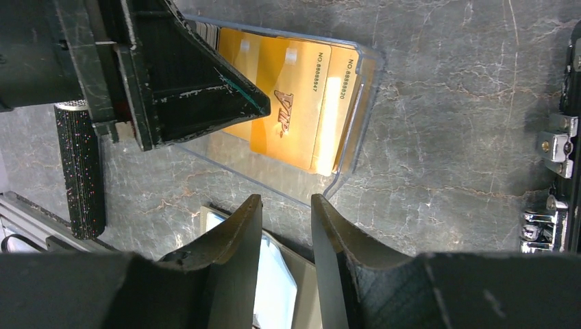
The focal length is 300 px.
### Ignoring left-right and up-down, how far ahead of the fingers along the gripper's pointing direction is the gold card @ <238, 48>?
5.5 in

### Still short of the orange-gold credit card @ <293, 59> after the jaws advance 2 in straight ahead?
yep

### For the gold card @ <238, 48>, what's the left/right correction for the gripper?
1.5 in to the left

